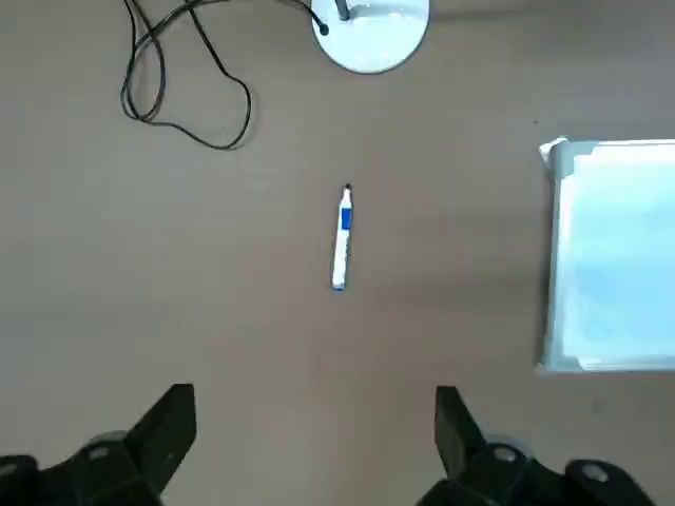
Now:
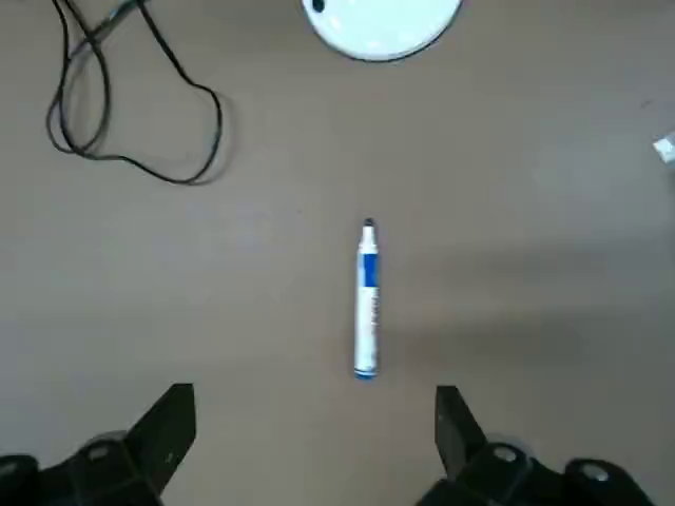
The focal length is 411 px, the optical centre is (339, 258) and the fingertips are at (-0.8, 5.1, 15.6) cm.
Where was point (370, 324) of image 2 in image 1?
[343, 254]
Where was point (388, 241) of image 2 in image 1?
[360, 201]
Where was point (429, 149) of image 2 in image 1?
[394, 139]
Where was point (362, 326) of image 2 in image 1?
[337, 256]
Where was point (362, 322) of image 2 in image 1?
[337, 253]
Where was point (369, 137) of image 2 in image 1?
[354, 127]
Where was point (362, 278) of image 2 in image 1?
[340, 224]
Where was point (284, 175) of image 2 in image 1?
[292, 148]
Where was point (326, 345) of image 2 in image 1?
[313, 268]
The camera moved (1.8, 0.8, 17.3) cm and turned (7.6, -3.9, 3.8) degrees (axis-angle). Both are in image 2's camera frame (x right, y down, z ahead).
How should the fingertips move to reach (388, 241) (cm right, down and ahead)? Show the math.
Match in image 1: (360, 201)
Lens distortion: small, but there's too little parallax to triangulate reliably
Estimated depth: about 35.3 cm
Right of the camera = (x - centre x) * depth / focal length = (388 - 339) * 35.3 / 411 = 4.2 cm
Down from the camera = (y - centre y) * depth / focal length = (241 - 258) * 35.3 / 411 = -1.5 cm
Offset = (right, down, depth) - fingertips = (4.2, -1.5, 35.3) - (-0.8, 5.1, 15.6) = (5.0, -6.6, 19.7) cm
Would closing now pinch that exact spot? no
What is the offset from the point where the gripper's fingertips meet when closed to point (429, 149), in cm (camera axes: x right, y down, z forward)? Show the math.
Match in image 1: (394, 139)
Lens distortion: small
With the camera's turn undone = (394, 139) rotated by (-7.6, 3.9, -3.8) degrees = (415, 191)
Parallax in y = 191 - 149 = 42 px
Pixels from centre = 191 - 258 = -67 px
Depth = (focal length * move down - pixels from centre * move ahead) / parallax = (411 * 0.8 - (-67) * 17.3) / 42 = (328.8 - (-1159.1)) / 42 = 1487.9 / 42 = 35.4 cm
Right of the camera: about 7.9 cm
Down from the camera: about -9.5 cm
Offset = (right, down, depth) - fingertips = (7.9, -9.5, 35.4) - (-0.8, 5.1, 15.6) = (8.7, -14.6, 19.8) cm
Would closing now pinch that exact spot? no
